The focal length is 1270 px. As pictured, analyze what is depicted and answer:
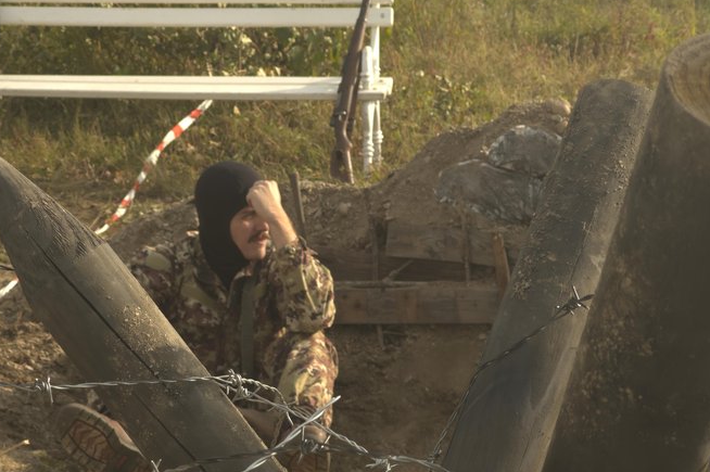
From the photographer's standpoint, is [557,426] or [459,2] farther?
[459,2]

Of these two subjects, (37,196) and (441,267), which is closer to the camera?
(37,196)

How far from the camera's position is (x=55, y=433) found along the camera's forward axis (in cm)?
401

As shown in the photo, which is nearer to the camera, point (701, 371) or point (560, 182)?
point (701, 371)

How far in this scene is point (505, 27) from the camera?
1008cm

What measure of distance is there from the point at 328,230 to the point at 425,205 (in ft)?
1.55

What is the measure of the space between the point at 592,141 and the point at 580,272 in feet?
1.35

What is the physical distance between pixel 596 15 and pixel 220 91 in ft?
12.2

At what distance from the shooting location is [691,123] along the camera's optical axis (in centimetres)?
210

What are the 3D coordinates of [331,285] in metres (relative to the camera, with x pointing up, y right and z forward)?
(-0.18, -0.09, 4.69)

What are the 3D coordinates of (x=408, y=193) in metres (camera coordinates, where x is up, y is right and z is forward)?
(0.19, 0.25, 5.86)

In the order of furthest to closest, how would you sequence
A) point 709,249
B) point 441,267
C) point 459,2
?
point 459,2 → point 441,267 → point 709,249

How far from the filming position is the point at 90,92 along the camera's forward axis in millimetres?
7838

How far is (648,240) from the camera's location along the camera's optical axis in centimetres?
221

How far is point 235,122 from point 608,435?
6.25 m

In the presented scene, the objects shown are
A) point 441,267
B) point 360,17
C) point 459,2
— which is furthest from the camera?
point 459,2

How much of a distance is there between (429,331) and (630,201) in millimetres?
3306

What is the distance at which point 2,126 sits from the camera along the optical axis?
870 cm

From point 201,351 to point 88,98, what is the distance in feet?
13.4

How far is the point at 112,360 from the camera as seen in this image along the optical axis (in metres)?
2.47

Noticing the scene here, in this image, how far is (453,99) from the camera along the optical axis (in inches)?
341

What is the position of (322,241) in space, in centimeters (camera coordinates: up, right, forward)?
(-2, -15, 583)

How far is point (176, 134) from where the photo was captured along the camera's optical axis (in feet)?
26.1
